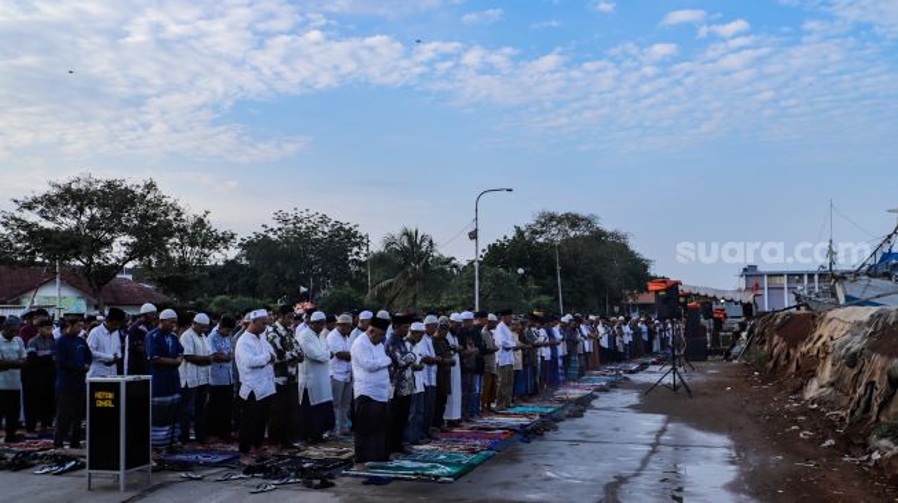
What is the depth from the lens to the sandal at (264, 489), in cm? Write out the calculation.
Edges: (249, 492), (276, 487)
Actual size across the view ≈ 28.4 cm
Size in the image = √((276 − 249)² + (492 − 487)²) = 27 px
Focal length ≈ 840 px
Depth = focal length × actual size ÷ size in the image = 840 × 28.4 ÷ 27 = 883.6 cm
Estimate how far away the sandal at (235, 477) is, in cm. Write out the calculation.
Edges: (218, 477), (251, 477)
Actual size across the view ≈ 36.3 cm
Size in the image = 251 − 218 = 33 px
Depth = focal length × actual size ÷ size in the image = 840 × 36.3 ÷ 33 = 924.0 cm
